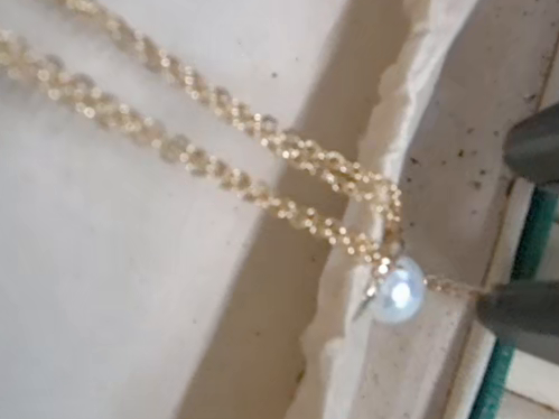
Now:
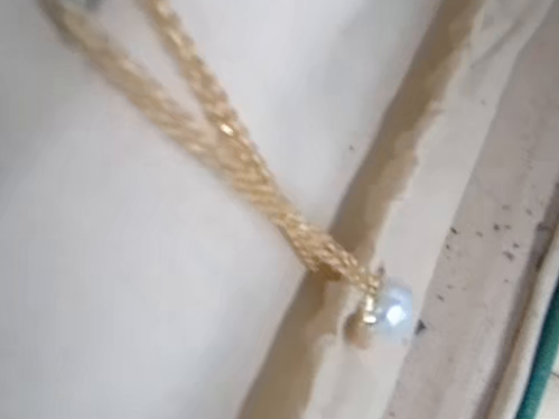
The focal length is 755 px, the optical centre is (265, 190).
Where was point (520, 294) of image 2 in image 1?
[488, 225]
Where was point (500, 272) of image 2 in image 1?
[466, 203]
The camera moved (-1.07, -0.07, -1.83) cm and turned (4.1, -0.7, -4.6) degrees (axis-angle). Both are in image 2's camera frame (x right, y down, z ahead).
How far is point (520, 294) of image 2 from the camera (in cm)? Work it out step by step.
In image 1: (488, 225)
Lens distortion: small, but non-square pixels can throw off triangulation
Depth by eye ≈ 16.3 cm
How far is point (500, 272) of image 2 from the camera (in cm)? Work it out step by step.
In image 1: (466, 203)
Lens distortion: small
Without the rotation = (466, 203) rotated by (-4.1, 0.7, 4.6) degrees = (473, 274)
Shift in x = 473 − 500 = -27 px
Pixels from centre = 473 − 265 = 208 px
Depth = (focal length × move right − pixels from centre × move ahead) ÷ shift = (755 × (-1.07) − 208 × (-1.83)) ÷ (-27) = (-807.85 − (-380.64)) ÷ (-27) = -427.21 ÷ (-27) = 15.8 cm
